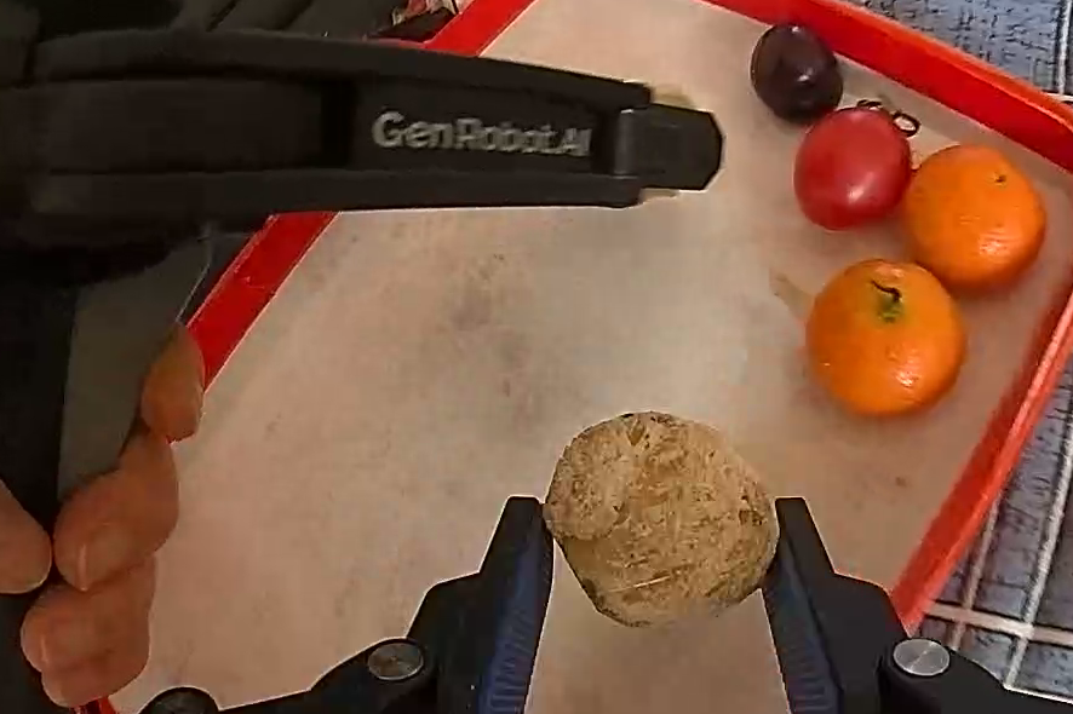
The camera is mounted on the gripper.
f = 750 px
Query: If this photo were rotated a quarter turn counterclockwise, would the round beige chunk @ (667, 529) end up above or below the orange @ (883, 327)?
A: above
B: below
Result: B
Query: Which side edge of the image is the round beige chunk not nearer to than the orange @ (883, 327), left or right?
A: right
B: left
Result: A
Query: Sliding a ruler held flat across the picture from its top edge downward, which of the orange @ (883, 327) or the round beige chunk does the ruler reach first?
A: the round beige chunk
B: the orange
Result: B
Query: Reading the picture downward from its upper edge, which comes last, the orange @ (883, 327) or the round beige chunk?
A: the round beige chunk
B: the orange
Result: A
